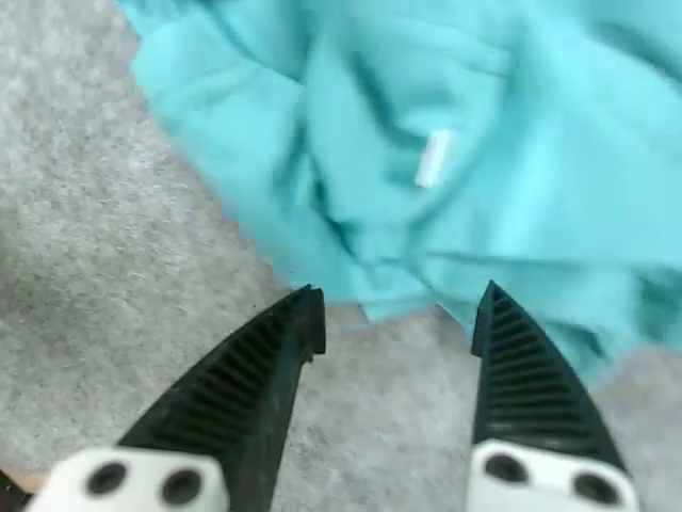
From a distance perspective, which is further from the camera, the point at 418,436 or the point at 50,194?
the point at 418,436

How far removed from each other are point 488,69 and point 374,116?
0.040 meters

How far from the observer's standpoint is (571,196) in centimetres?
17.3

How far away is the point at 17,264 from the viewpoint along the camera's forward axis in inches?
7.97

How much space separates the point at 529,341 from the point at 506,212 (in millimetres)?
80

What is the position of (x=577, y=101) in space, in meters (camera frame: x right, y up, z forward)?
(0.081, 0.049, 0.163)

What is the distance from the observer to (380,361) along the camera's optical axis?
0.715ft

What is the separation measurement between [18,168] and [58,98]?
1.32 inches

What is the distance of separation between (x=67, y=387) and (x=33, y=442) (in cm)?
4.7

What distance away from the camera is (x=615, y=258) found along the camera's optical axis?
180mm

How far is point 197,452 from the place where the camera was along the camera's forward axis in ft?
0.268

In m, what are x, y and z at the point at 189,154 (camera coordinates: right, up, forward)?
(-0.053, 0.034, 0.176)

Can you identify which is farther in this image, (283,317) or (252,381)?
(283,317)

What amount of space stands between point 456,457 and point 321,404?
2.91 inches

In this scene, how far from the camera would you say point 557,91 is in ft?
0.530

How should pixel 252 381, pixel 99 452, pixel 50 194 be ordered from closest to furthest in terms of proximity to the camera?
pixel 99 452
pixel 252 381
pixel 50 194

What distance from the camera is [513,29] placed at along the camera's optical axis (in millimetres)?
156

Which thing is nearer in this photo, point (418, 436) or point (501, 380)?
point (501, 380)

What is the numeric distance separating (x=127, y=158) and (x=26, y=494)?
0.219 meters

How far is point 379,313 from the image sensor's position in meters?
0.198

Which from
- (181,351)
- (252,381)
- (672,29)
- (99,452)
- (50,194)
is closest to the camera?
(99,452)

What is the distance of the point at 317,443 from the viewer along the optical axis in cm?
24.3

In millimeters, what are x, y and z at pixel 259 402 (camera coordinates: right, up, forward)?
(-15, -30, 95)
